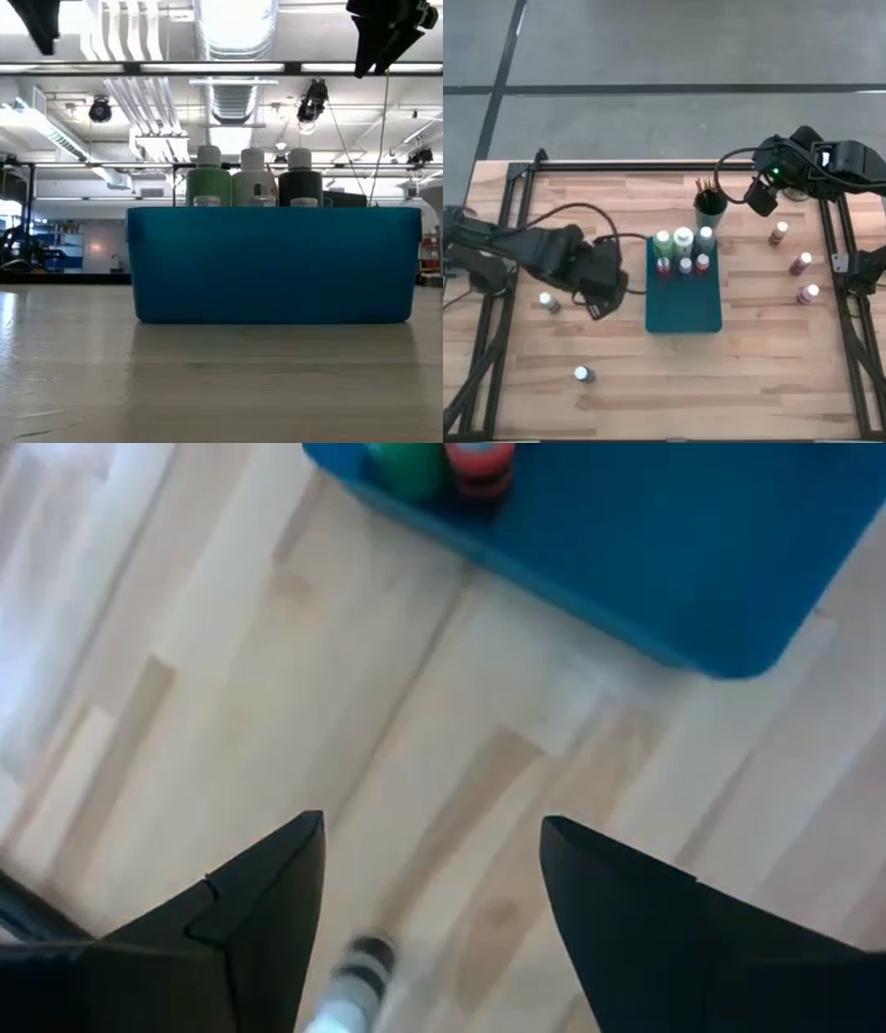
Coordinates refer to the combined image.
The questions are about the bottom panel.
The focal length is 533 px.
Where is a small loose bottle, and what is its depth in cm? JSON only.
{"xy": [353, 993], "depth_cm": 27.6}
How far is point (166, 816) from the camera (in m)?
0.368
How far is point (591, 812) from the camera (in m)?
0.316
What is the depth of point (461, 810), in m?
0.330
